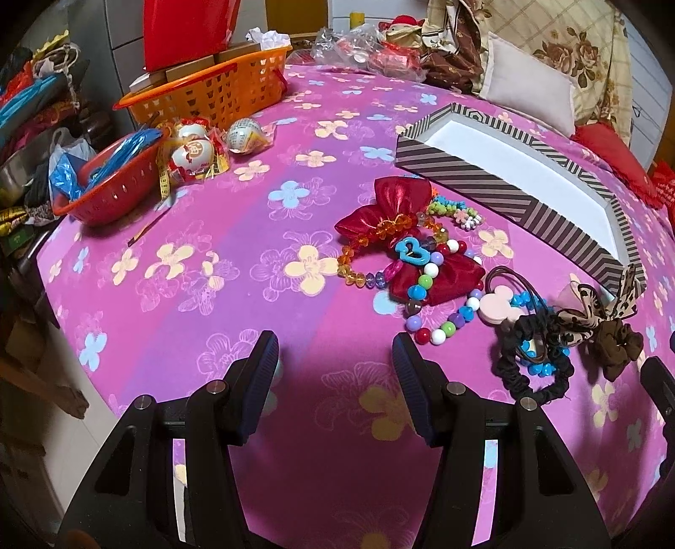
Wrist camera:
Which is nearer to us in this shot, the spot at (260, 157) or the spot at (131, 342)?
The spot at (131, 342).
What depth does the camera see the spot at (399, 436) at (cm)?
~11.7 centimetres.
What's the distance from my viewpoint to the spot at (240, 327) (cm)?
~15.7 centimetres.
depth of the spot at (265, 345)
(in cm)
~10.8 centimetres.
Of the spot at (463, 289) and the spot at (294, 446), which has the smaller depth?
The spot at (294, 446).
